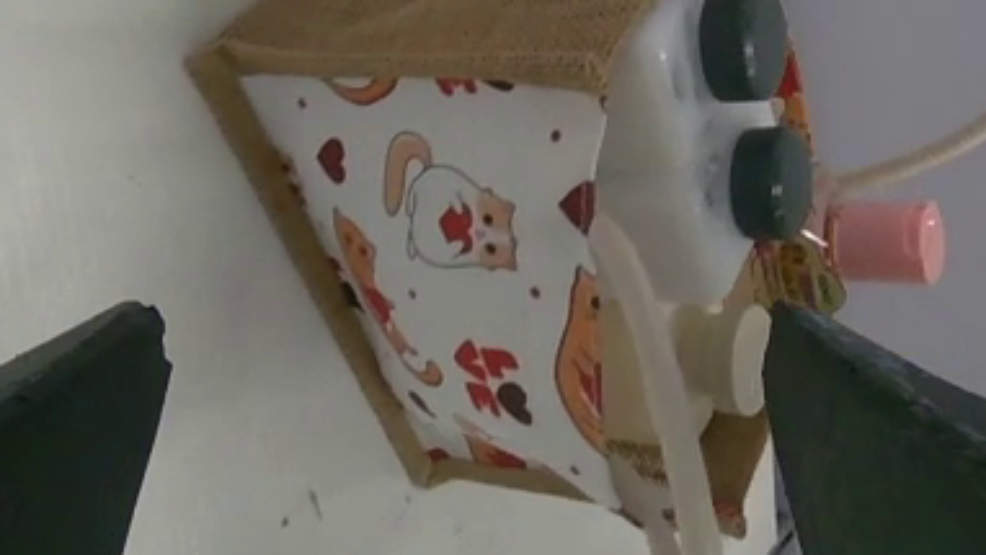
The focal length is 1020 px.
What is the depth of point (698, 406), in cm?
35.5
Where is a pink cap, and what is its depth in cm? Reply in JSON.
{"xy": [889, 243], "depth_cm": 36.0}
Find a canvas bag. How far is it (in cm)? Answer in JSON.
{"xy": [478, 6], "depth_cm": 31.0}
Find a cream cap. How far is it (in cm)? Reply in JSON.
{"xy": [726, 357], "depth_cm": 34.6}
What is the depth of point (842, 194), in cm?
40.8
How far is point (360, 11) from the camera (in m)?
0.342
